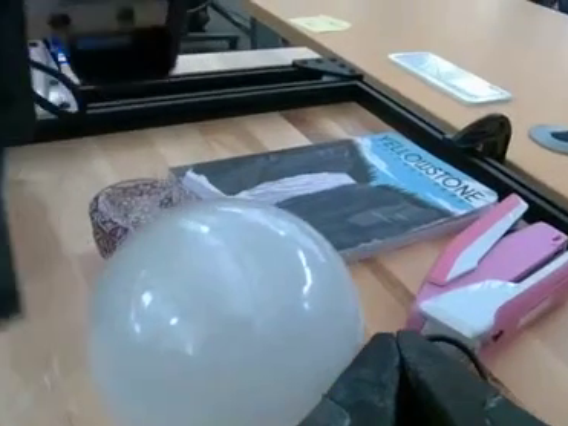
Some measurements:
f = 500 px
**Question:** What left-right shift would put the TCP in line with the pink stapler seen at (502, 276) in centimetres?
**Answer:** 7.6 centimetres right

**Question:** How far off is the lightbulb seen at (227, 331) from the fingertips in each gripper direction in centimetres?
**Answer:** 3.6 centimetres left, 1.0 centimetres up and 0.7 centimetres back

**Question:** After a 40 centimetres push forward along its pointing axis, is the end effector still shy of the pink stapler seen at (502, 276)? True or false?
**Answer:** false

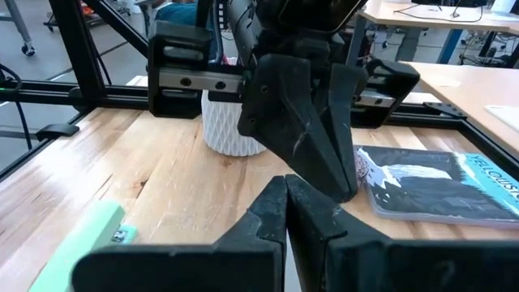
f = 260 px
**Question:** What left-right shift would put the TCP in line with the book seen at (449, 187) in centimetres?
**Answer:** 24.4 centimetres right

**Question:** After a 30 centimetres push forward along its pointing axis, is the end effector still shy of the book seen at (449, 187)? True or false?
**Answer:** false

